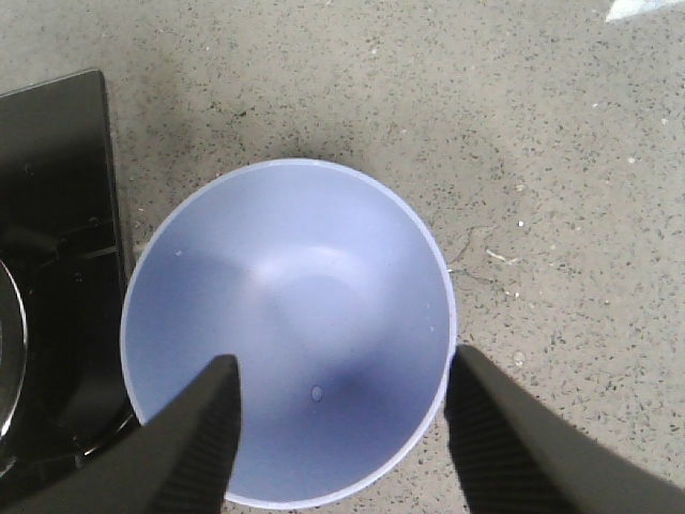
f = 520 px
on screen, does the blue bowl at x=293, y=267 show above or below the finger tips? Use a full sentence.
The blue bowl at x=293, y=267 appears above the finger tips in the picture.
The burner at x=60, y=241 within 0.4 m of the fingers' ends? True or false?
true
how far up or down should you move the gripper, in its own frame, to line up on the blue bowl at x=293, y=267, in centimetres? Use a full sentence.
The TCP, moving up or down in gripper coordinates to center on the blue bowl at x=293, y=267, needs to go 4.9 cm down.
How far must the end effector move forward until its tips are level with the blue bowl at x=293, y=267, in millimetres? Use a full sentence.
The forward distance from the fingertips along the approach axis to the blue bowl at x=293, y=267 is 185 mm.
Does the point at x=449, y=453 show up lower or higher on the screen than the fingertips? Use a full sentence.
In the picture, the point at x=449, y=453 appears lower than the fingertips.
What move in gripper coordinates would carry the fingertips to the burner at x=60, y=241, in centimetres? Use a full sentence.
Measured from the fingertips in the gripper's own frame, the burner at x=60, y=241 lies 17.9 cm left, 4.5 cm down and 22.0 cm forward.
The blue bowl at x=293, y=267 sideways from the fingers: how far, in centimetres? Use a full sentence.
The lateral shift required before the jaws line up with the blue bowl at x=293, y=267 is 2.9 cm left.
